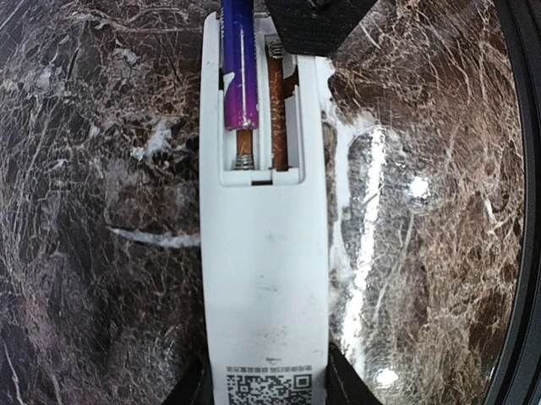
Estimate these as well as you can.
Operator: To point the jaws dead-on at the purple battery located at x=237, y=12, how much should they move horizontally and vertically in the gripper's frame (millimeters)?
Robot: 11 mm left, 110 mm up.
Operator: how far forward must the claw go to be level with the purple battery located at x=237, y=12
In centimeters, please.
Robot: 3.1 cm.
